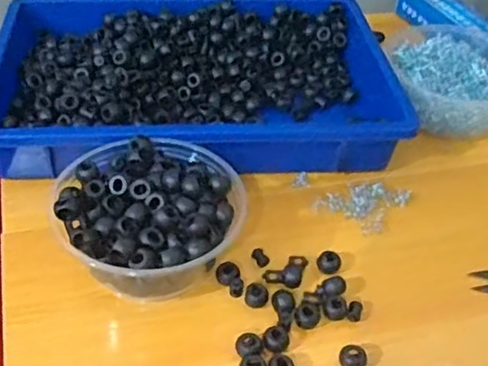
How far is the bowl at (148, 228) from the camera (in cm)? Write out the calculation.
Endpoints: (48, 215), (247, 215)
Actual span ≈ 14.4 cm
Span in pixels = 247 - 48 = 199 px
Focal length ≈ 610 px
Distance = focal length * actual span / span in pixels = 610 * 14.4 / 199 = 44.1 cm
